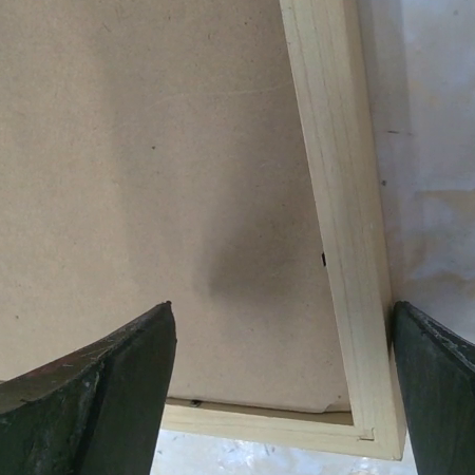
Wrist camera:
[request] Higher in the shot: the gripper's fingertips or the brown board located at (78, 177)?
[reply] The brown board located at (78, 177) is higher in the shot.
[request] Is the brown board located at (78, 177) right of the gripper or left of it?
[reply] Left, I think.
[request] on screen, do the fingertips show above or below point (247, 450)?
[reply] In the image, the fingertips are above point (247, 450).
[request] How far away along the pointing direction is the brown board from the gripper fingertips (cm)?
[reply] Around 4.5 cm forward.
